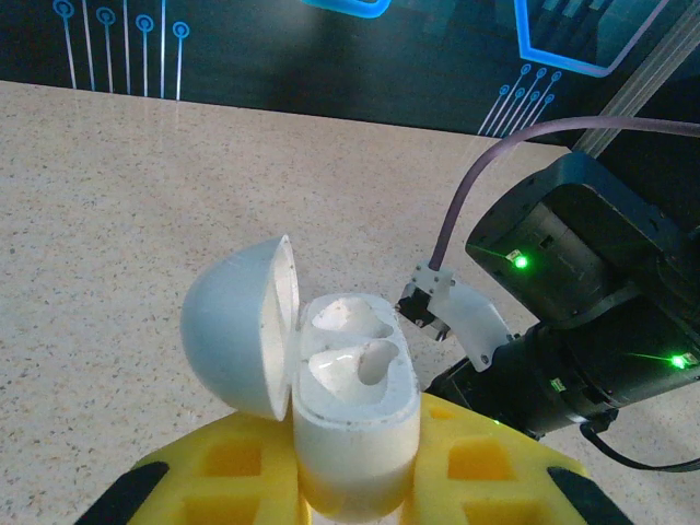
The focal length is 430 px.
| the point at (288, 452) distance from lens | 0.068 metres |
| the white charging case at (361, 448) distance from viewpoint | 0.059 metres |
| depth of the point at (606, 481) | 0.366 metres |
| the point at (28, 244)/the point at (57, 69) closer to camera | the point at (28, 244) |
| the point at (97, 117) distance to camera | 0.461 metres |
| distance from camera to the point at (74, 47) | 0.454 metres |
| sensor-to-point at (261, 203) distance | 0.456 metres |
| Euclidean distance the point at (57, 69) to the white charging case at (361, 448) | 0.571 metres |
